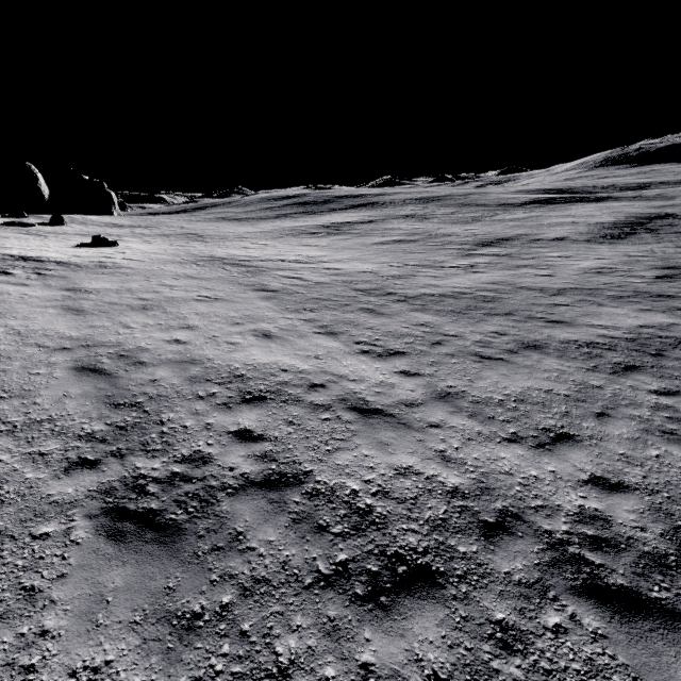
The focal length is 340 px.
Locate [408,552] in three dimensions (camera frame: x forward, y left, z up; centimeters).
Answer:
(422, -84, -263)

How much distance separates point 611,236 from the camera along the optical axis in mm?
24688

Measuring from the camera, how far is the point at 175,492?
474 cm

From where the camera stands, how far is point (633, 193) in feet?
162

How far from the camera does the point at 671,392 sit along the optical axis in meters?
7.68

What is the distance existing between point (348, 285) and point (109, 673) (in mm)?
13898

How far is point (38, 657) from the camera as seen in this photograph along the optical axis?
10.2 feet

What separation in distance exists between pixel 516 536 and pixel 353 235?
3207cm

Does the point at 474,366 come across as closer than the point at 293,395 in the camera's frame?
No

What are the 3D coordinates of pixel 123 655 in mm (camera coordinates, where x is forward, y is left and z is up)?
(3170, 2016, -2937)

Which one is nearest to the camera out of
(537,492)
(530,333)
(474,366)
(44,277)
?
(537,492)

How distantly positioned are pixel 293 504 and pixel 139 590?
1869 mm

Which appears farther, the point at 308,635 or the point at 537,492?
the point at 537,492

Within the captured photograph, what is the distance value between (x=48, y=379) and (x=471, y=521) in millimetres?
8047

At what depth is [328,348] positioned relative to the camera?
365 inches

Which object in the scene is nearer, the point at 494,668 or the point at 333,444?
the point at 494,668

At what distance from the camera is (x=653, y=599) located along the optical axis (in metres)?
3.91

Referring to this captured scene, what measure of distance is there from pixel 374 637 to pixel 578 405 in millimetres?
6222

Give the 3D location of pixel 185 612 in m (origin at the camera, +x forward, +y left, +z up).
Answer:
(3.51, 1.60, -2.80)

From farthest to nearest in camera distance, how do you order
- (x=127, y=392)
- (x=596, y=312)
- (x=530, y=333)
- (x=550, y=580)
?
1. (x=596, y=312)
2. (x=530, y=333)
3. (x=127, y=392)
4. (x=550, y=580)

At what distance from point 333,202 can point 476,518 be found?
240ft

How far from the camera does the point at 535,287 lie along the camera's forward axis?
15062mm

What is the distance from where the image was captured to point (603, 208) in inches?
1476
